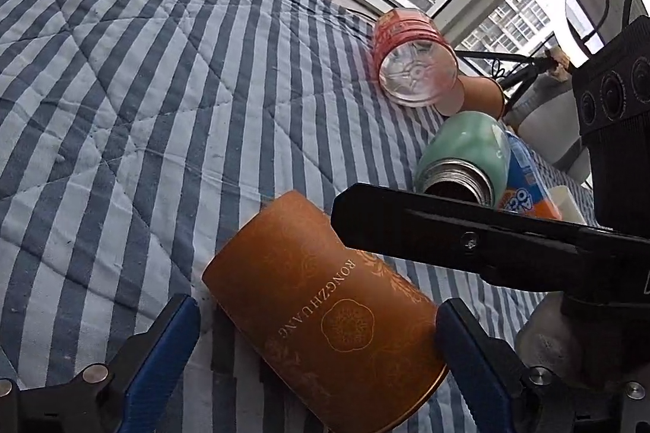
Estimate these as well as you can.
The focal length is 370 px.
Operator: How far off is the orange paper cup @ <347, 333> from whoever took this picture? Answer in millimetres. Tell me briefly.
Robot: About 111 mm from the camera.
Operator: Tell me if the orange paper cup @ <347, 333> would slide into a 20 mm opening without touching the sides. Answer yes or no.
Robot: no
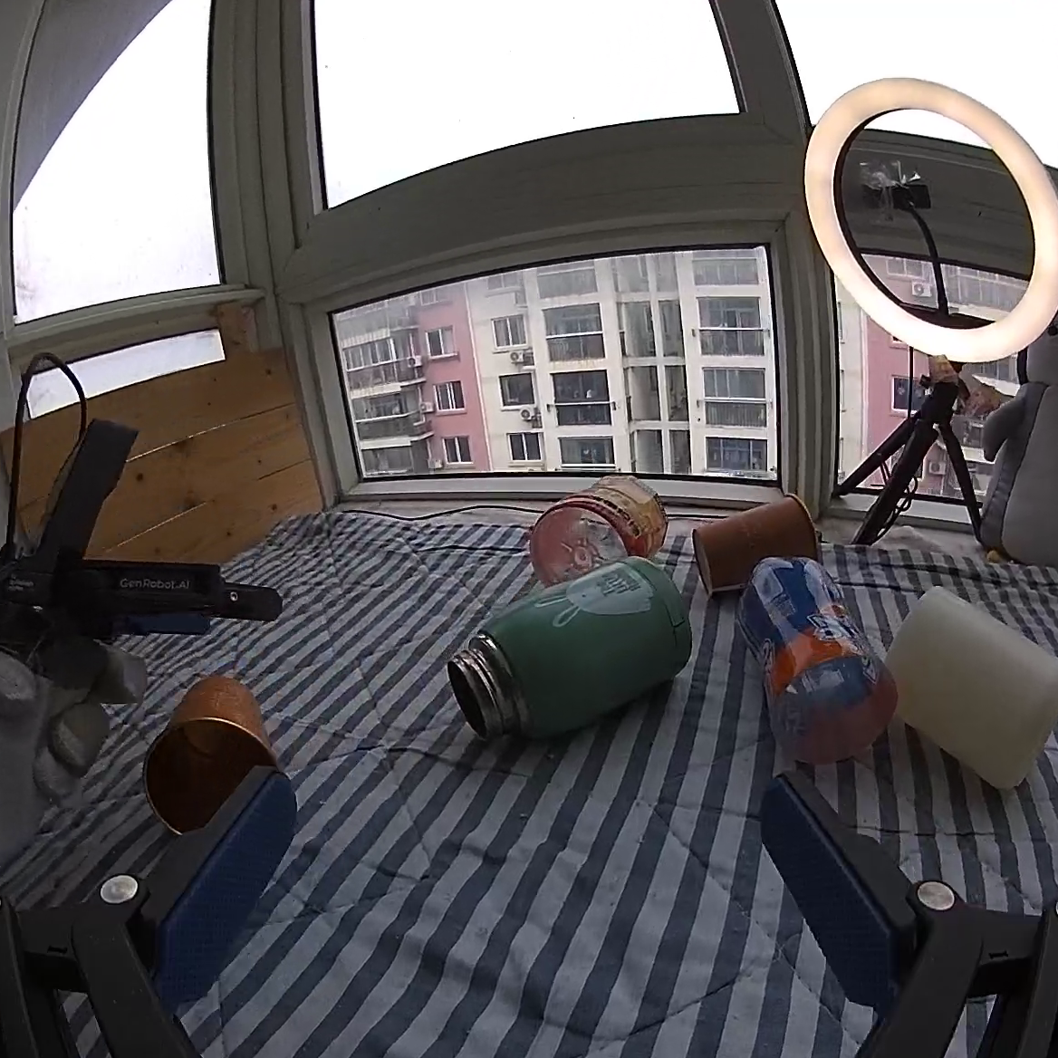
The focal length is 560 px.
Operator: How far off is the tripod from whoever took this picture? Answer in millimetres. Tell me briefly.
Robot: About 401 mm from the camera.
Operator: Tell me if the green steel flask would slide into a 200 mm opening without touching the sides. Answer yes or no.
Robot: yes
